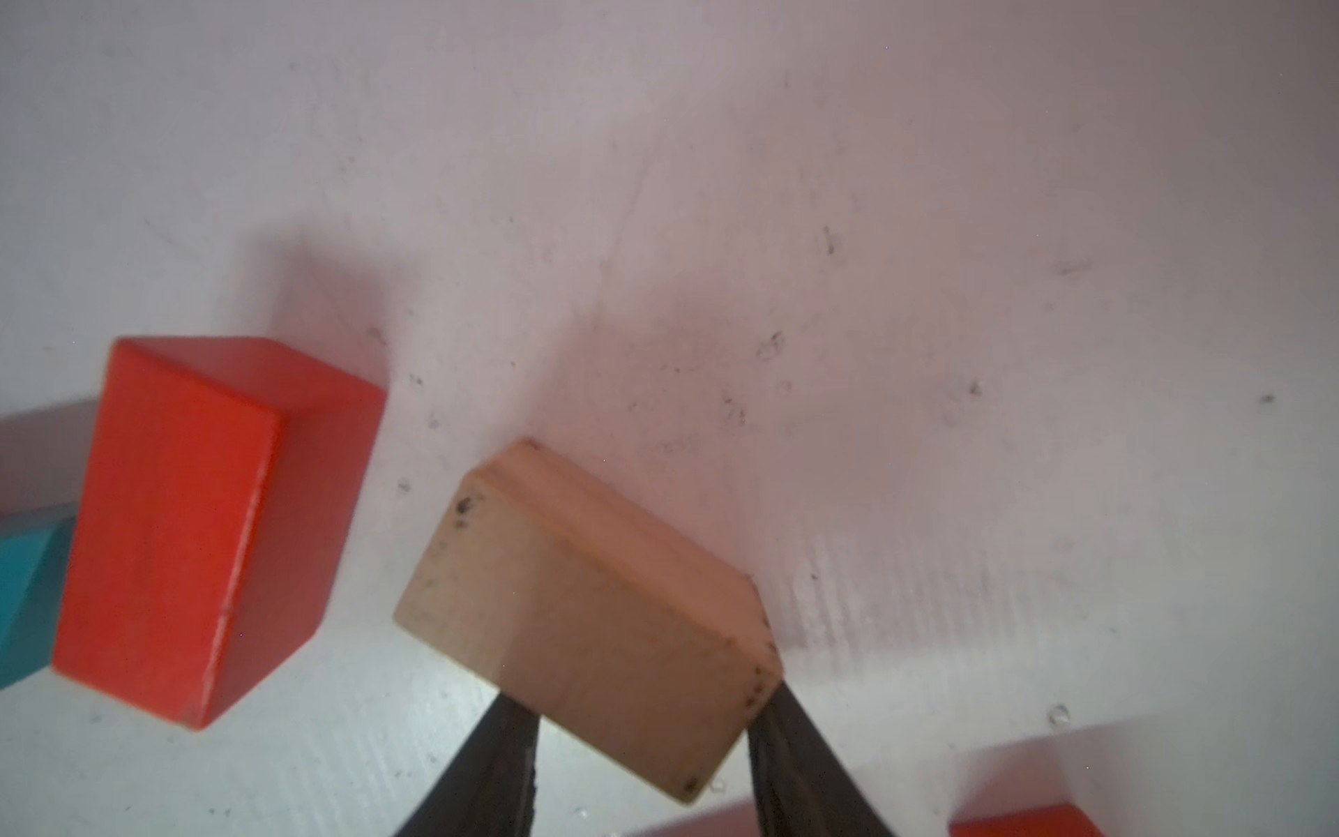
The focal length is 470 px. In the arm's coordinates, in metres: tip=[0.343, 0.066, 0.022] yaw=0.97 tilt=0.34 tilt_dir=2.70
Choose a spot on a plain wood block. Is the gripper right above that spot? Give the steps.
Plain wood block: at (579, 615)
Where the gripper would land: (653, 685)
Offset right in the image ~ -0.011 m
Offset up in the image ~ 0.024 m
Image right, in the arm's axes = (cos(yaw), sin(yaw)) = (cos(0.97), sin(0.97)) = (0.565, 0.825)
Image up, in the arm's axes = (-sin(yaw), cos(yaw)) = (-0.825, 0.565)
Move = offset right * image right + offset up * image up = -0.011 * (0.565, 0.825) + 0.024 * (-0.825, 0.565) = (-0.026, 0.004) m
Target = tip + move = (0.343, 0.066) + (-0.026, 0.004) = (0.317, 0.070) m
Length of the move = sqrt((-0.026)**2 + 0.004**2) = 0.026 m
Lined up (within 0.02 m)? 0.026 >= 0.02, so no
